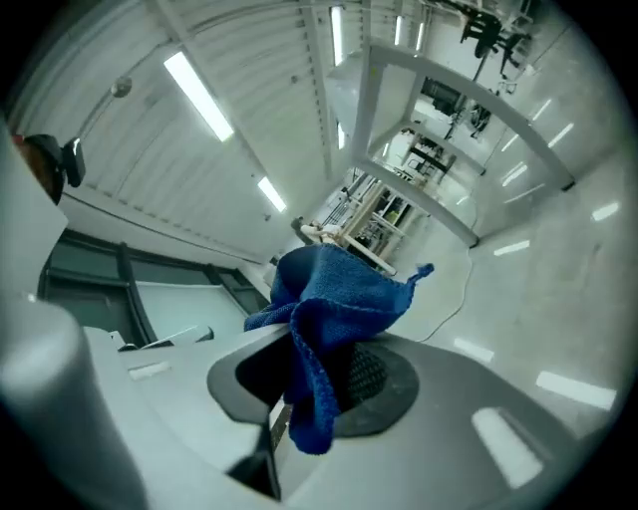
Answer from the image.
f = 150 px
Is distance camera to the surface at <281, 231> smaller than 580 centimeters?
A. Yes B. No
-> A. Yes
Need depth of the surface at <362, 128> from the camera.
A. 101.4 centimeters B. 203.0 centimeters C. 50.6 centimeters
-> C. 50.6 centimeters
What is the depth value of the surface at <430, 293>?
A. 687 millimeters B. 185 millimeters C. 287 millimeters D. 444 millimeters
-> A. 687 millimeters
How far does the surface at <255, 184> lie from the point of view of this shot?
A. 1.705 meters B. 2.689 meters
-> B. 2.689 meters
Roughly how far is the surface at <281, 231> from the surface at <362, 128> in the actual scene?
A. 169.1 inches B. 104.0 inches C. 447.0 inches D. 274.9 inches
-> A. 169.1 inches
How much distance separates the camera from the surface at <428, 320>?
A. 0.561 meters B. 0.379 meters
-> A. 0.561 meters
